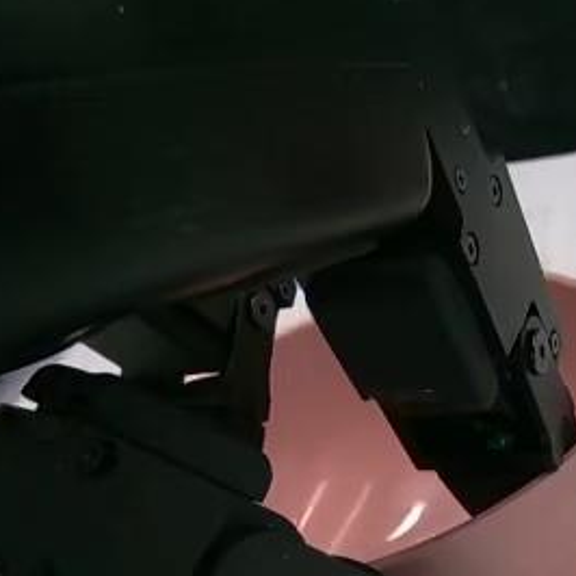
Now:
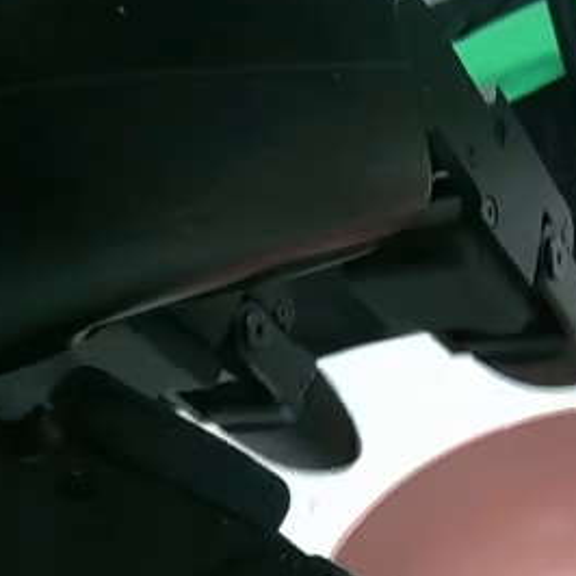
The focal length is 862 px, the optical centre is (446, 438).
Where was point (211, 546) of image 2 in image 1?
on the gripper
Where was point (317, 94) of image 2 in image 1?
on the gripper
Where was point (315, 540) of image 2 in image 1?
hidden
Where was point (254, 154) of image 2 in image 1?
on the gripper
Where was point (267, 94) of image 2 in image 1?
on the gripper
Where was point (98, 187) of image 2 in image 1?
on the gripper
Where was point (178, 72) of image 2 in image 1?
on the gripper
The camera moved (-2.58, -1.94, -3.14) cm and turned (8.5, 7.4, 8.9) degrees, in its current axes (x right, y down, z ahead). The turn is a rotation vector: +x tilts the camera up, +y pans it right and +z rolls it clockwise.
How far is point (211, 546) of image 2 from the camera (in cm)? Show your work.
Same point in image 1: it moves with the camera, so can't triangulate
Estimated depth ≈ 9.4 cm
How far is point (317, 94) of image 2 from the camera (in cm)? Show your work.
Same point in image 1: it moves with the camera, so can't triangulate
Estimated depth ≈ 7.4 cm
